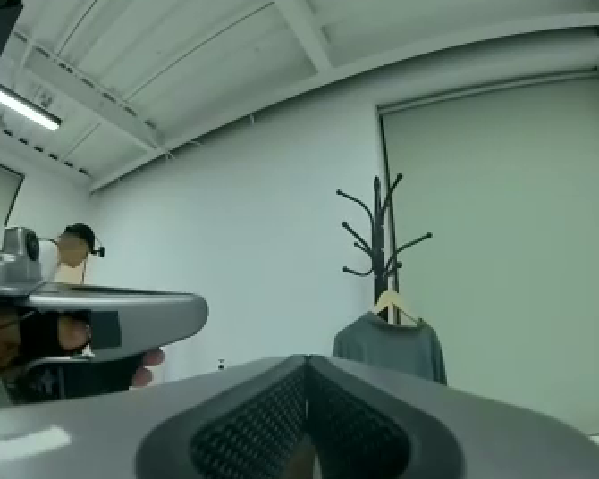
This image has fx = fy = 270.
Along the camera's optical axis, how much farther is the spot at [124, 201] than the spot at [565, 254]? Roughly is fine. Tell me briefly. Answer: The spot at [124, 201] sits 2.1 m further back.
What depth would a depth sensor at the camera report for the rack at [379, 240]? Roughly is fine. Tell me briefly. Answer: 1.0 m.
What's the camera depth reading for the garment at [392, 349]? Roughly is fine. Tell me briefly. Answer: 0.8 m, roughly.
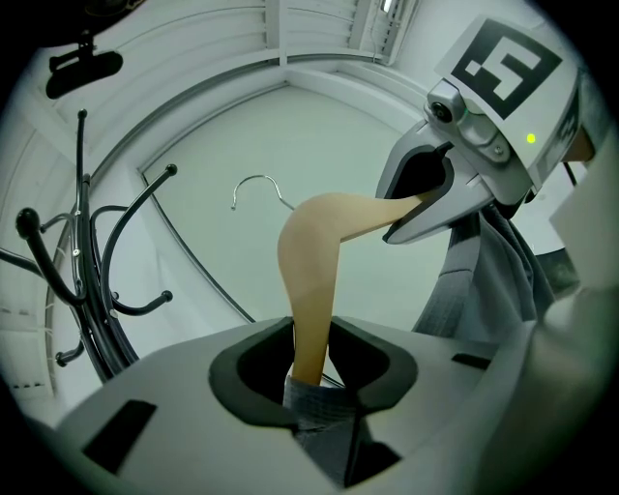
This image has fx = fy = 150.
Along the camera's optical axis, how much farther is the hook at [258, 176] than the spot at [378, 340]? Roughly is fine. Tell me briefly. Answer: The hook at [258, 176] sits 0.6 m further back.
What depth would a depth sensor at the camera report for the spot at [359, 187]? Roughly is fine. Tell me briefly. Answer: 0.7 m.
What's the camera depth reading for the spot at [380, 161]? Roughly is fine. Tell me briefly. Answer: 0.7 m, roughly.
